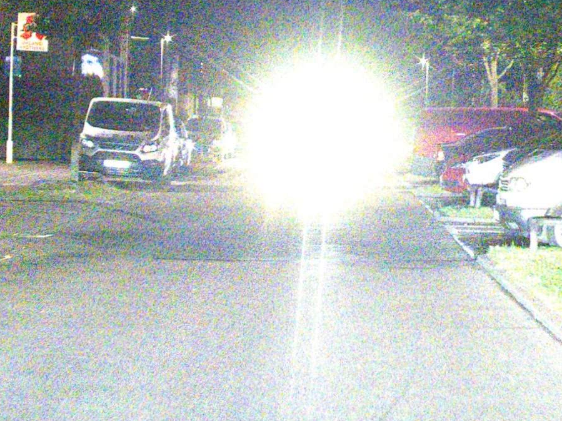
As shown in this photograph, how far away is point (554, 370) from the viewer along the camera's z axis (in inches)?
521

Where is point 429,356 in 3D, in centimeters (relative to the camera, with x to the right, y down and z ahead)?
(97, 94, 1392)

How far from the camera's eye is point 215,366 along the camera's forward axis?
44.1ft

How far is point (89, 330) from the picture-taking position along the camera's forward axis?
15.4 metres

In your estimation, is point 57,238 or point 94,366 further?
point 57,238

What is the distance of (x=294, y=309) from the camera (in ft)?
57.4

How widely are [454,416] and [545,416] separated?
47cm

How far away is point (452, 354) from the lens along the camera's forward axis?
1407cm

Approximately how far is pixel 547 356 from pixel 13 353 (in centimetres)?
344

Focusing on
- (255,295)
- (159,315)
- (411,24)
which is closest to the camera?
(159,315)

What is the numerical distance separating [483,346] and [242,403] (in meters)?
3.36

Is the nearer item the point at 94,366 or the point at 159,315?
the point at 94,366

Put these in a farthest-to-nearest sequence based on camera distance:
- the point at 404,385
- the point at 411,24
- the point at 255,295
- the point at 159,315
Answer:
1. the point at 411,24
2. the point at 255,295
3. the point at 159,315
4. the point at 404,385

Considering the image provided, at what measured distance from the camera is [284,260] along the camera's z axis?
24.2 meters

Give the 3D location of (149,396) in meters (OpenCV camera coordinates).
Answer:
(-0.72, 1.01, 11.86)

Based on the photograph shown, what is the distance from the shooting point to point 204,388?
12.2m

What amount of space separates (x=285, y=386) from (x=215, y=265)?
10656mm

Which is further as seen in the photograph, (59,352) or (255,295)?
(255,295)

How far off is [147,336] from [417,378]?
292 cm

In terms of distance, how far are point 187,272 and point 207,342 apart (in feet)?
22.8

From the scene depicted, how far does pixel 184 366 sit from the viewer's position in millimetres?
13360

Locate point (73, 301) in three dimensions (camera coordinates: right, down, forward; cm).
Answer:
(-172, 75, 1787)

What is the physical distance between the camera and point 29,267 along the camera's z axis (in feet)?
72.6
